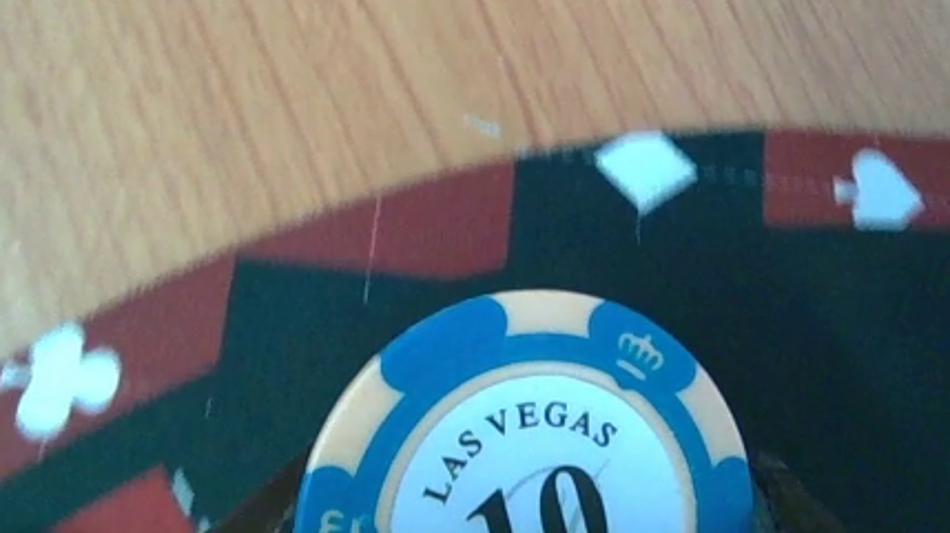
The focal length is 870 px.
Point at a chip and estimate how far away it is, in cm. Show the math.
Pixel: (523, 511)
Opposite edges: (297, 507), (751, 507)
Size in the image = 751 - 297 = 454 px
Physical size ~ 3.8 cm
Depth = focal length * physical size / size in the image = 870 * 3.8 / 454 = 7.3 cm
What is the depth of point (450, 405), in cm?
7.0
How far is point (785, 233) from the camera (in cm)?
14.5
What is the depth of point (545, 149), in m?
0.144
